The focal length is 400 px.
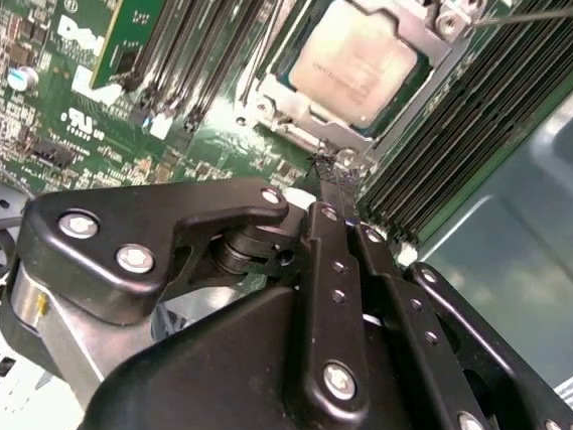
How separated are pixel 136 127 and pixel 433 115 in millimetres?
138

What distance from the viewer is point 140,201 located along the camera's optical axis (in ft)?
0.28

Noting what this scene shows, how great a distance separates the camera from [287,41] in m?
0.17

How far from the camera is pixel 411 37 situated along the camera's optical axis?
0.521 feet

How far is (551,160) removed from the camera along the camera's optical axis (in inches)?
6.77

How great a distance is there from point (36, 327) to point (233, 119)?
130 millimetres

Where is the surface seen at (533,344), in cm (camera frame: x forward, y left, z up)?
(13.9, -8.8, -4.6)

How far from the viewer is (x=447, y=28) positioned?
159 millimetres

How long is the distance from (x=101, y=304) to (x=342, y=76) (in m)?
0.14

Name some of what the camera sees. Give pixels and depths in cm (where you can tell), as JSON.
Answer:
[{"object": "thin silvery metal cpu cover", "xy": [287, 112], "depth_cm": 17.7}, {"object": "thin silvery wire rod", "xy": [548, 14]}, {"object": "square silvery-grey cpu", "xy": [351, 60], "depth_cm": 16.4}]

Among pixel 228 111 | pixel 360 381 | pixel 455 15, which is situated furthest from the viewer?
pixel 228 111

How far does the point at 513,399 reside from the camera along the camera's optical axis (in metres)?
0.09

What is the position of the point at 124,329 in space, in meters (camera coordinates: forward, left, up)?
(0.071, 0.029, -0.020)

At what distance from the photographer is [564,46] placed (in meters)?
0.16

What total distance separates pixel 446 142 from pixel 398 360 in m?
0.13

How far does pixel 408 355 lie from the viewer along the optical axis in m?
0.08

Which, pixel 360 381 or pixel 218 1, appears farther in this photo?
pixel 218 1

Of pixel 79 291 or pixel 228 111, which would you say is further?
pixel 228 111
